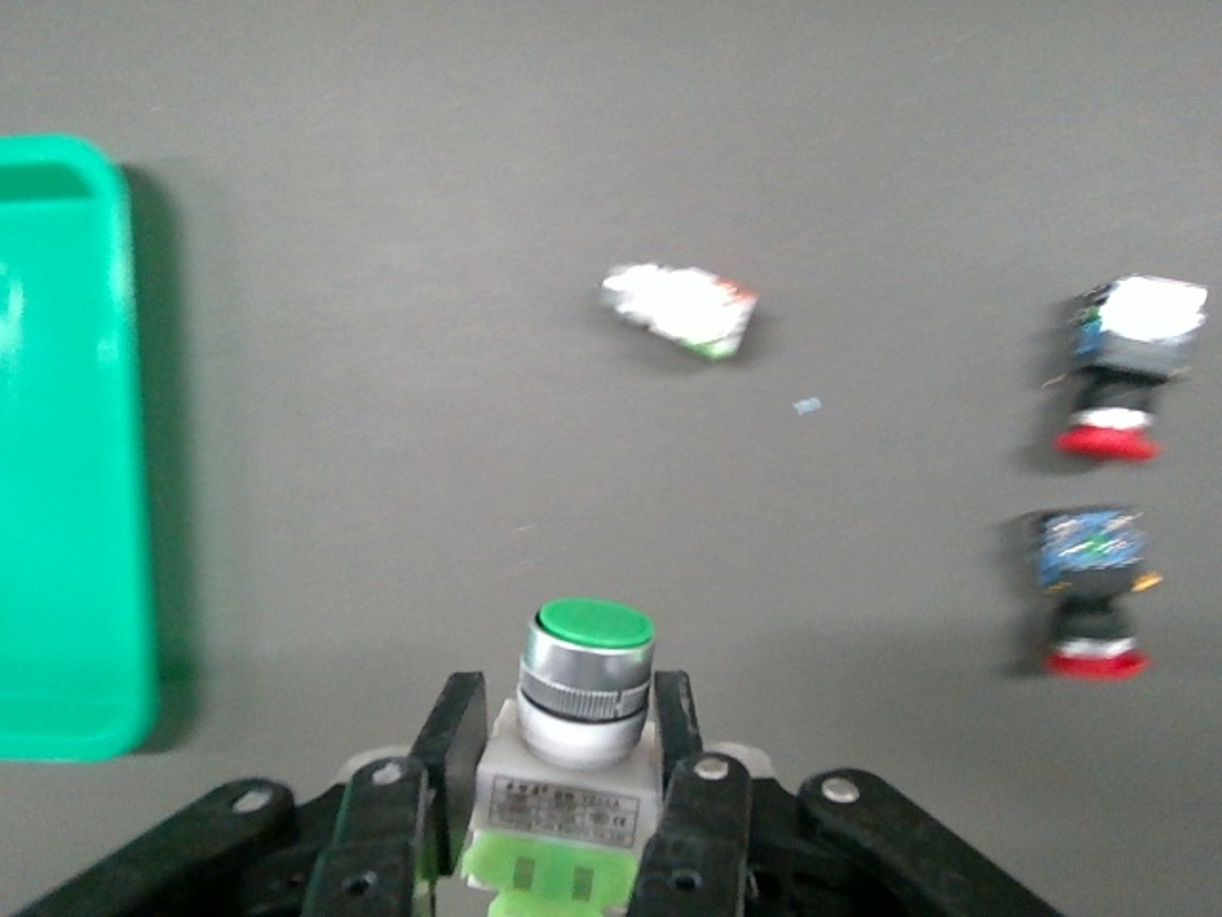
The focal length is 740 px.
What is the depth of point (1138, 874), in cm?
36.0
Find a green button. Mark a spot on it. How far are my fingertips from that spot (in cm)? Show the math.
Where the fingertips would meet: pixel (570, 746), depth: about 16.4 cm
Green button: pixel (587, 621), depth: about 15.4 cm
Forward = object depth - fingertip depth = 15.4 - 16.4 = -1.0 cm
Right of the fingertips: about 0.4 cm
Down from the fingertips: about -3.0 cm
Distance = sqrt(forward^2 + right^2 + down^2) = sqrt((-1.0)^2 + 0.4^2 + (-3.0)^2) = 3.2 cm
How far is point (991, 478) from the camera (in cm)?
35.7
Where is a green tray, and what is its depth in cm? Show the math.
Location: (79, 669)
Opposite edges: (78, 140), (78, 759)
Span in the image = 759 - 140 = 619 px
Physical span: about 32.4 cm
Depth = focal length * physical span / span in the image = 740 * 32.4 / 619 = 38.7 cm
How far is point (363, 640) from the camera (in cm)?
40.2
